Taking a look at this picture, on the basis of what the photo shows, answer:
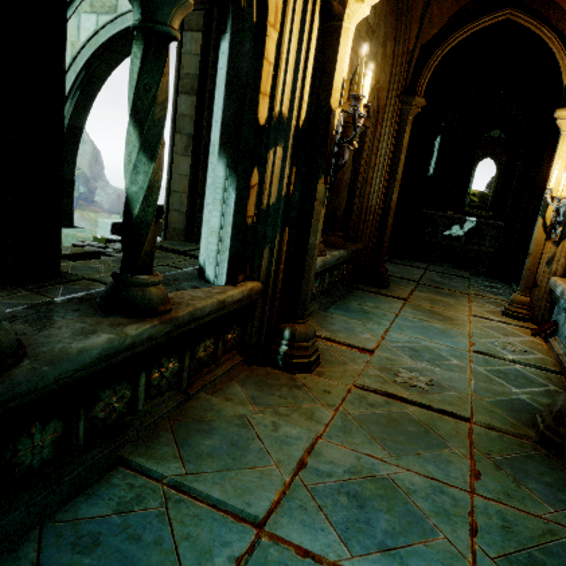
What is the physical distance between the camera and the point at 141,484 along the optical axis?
234cm

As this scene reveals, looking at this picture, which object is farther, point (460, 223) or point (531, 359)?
point (460, 223)

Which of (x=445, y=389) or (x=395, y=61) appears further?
(x=395, y=61)

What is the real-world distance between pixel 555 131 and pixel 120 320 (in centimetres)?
1041

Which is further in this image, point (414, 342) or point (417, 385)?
point (414, 342)

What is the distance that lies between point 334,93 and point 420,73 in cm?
420

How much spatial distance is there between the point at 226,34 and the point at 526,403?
3962 millimetres

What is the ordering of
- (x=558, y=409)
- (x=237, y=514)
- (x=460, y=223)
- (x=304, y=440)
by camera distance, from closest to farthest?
(x=237, y=514) < (x=304, y=440) < (x=558, y=409) < (x=460, y=223)

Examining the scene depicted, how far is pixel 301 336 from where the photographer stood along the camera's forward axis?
3.91 m

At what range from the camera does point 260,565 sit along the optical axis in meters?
1.99

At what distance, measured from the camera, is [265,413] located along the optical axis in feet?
10.4

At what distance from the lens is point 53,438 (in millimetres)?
2104

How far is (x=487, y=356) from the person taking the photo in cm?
499

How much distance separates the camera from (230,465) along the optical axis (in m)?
2.51

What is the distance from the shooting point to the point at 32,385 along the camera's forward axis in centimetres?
180

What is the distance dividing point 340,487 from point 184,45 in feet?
27.6

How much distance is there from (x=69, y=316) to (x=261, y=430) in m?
1.39

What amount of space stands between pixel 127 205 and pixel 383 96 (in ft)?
18.0

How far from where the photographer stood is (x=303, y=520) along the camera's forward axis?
223cm

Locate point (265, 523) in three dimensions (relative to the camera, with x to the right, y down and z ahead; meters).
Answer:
(-0.08, 1.21, 2.18)

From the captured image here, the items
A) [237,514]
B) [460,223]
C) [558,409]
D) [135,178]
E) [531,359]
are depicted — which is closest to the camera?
[237,514]

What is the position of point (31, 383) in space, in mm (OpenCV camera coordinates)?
(-1020, 410, 1795)

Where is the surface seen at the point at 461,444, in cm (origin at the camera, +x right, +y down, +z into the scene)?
(131, 118, 312)
